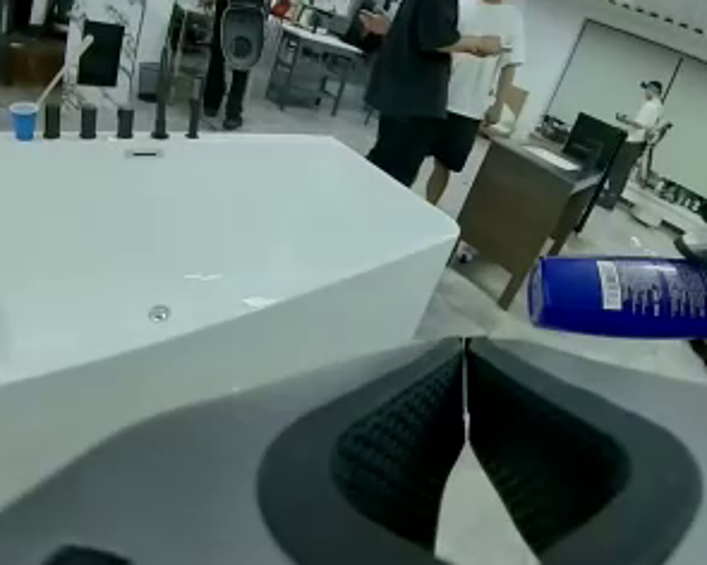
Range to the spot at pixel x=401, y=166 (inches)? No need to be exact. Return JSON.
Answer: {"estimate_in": 59}
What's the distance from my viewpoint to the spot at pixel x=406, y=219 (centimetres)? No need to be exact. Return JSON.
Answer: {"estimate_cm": 106}
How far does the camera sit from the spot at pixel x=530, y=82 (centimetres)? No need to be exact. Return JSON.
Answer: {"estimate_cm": 419}
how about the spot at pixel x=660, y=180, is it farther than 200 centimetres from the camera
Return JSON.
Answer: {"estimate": true}
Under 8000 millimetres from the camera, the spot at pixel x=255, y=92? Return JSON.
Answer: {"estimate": true}
